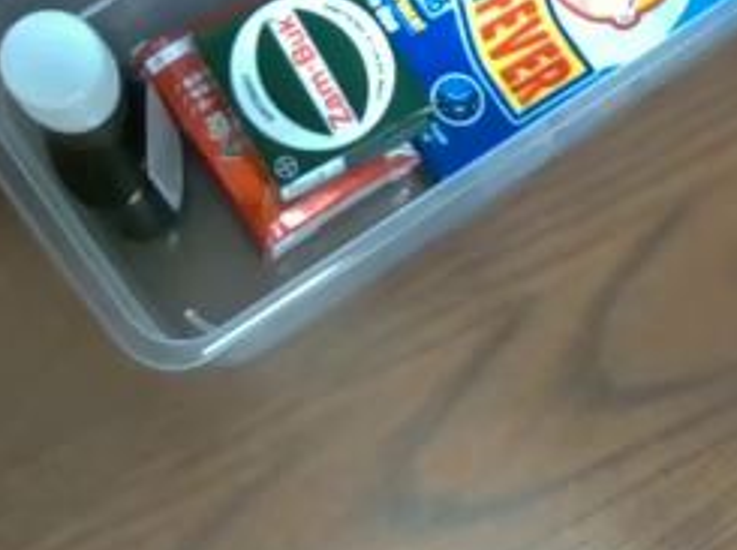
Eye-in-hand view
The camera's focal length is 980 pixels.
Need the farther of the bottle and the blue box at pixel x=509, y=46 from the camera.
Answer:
blue box
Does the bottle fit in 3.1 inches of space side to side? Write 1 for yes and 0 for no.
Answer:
1
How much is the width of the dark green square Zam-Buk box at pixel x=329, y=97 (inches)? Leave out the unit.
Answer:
2.3
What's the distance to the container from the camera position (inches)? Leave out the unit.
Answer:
15.3
